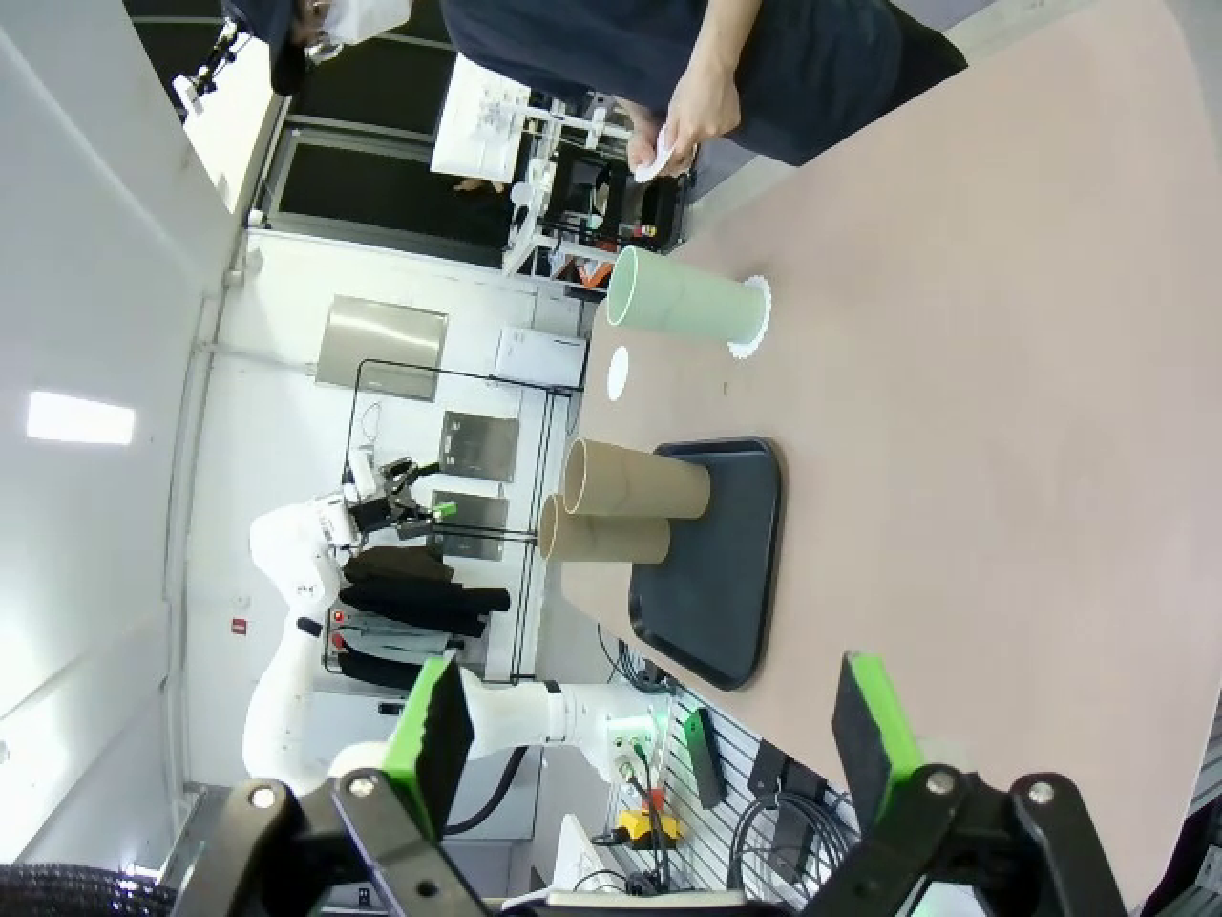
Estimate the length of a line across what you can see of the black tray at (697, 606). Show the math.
Real size ≈ 26.7 cm
Endpoints: (692, 672), (717, 442)
Apparent size = √((717 - 692)² + (672 - 442)²) = 231 px
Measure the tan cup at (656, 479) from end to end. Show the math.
Real size ≈ 17.0 cm
Endpoints: (564, 476), (709, 482)
Apparent size = √((709 - 564)² + (482 - 476)²) = 145 px
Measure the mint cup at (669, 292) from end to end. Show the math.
Real size ≈ 17.5 cm
Endpoints: (609, 284), (765, 307)
Apparent size = √((765 - 609)² + (307 - 284)²) = 158 px
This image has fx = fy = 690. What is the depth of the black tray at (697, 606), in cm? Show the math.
Depth = focal length × real size / apparent size = 690 × 26.7 / 231 = 79.8 cm
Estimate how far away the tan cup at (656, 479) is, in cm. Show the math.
Depth = focal length × real size / apparent size = 690 × 17.0 / 145 = 80.9 cm
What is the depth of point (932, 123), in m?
0.49
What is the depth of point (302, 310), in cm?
421.5
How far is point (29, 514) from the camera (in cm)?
203.5
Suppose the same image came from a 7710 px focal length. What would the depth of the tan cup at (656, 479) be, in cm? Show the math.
Depth = focal length × real size / apparent size = 7710 × 17.0 / 145 = 903.9 cm
